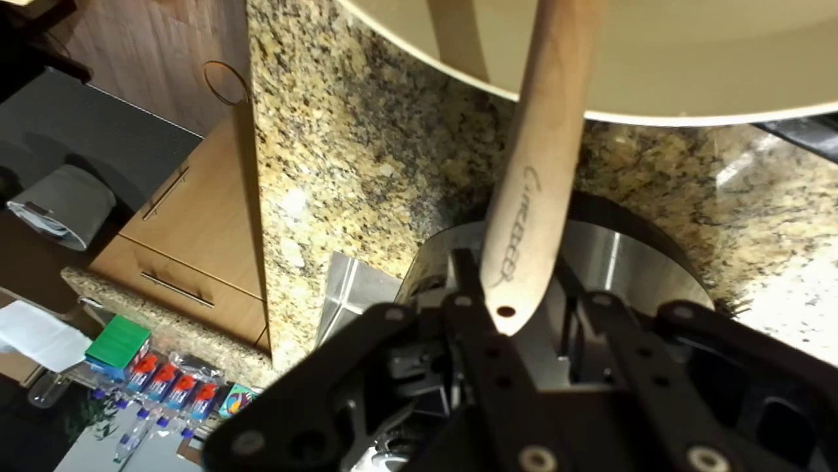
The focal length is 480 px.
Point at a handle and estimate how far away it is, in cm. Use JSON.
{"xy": [528, 208], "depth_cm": 14.7}
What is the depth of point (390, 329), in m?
0.114
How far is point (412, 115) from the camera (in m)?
0.363
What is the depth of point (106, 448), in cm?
447.5
